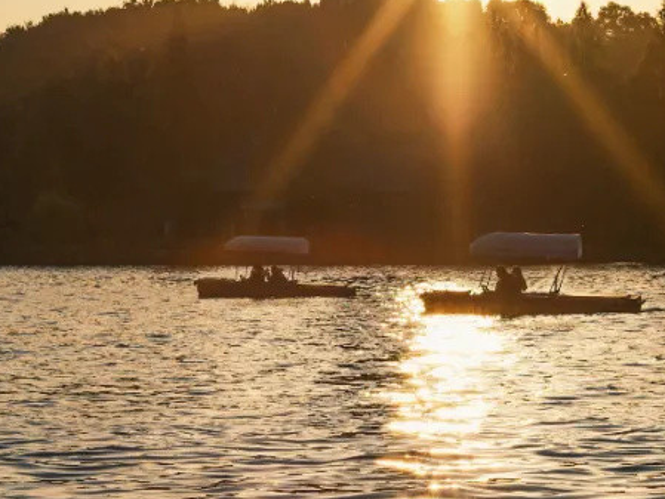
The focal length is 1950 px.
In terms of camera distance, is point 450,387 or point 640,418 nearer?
point 640,418

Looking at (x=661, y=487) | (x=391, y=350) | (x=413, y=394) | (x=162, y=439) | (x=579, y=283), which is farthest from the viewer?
(x=579, y=283)

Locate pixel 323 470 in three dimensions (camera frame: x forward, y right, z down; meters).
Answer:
(21.95, -0.10, 2.49)

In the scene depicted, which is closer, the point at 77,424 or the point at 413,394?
the point at 77,424

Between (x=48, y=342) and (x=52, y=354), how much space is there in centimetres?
427

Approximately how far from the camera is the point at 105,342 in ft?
155

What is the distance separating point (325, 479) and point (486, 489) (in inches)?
77.3

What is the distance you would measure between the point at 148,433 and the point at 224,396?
623cm

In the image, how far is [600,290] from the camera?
70.2m

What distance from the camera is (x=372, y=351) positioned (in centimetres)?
4503

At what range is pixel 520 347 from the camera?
46182mm

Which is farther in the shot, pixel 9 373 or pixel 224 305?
pixel 224 305

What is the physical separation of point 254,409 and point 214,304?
36.2 meters

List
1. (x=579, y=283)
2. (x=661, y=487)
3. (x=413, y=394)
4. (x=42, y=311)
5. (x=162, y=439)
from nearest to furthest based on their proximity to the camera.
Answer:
(x=661, y=487) < (x=162, y=439) < (x=413, y=394) < (x=42, y=311) < (x=579, y=283)

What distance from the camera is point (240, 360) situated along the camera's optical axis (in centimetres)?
4123

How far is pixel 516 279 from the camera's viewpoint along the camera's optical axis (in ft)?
190

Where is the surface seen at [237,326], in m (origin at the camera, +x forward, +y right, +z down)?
(54.35, -2.65, 2.15)

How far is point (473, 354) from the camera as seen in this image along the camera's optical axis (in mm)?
44018

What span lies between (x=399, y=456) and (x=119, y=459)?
10.9 feet

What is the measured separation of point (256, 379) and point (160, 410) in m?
6.69

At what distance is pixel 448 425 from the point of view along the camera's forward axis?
90.4 ft

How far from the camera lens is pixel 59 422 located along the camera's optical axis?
27503mm

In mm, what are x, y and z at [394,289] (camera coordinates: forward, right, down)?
(75913, 2423, 1560)
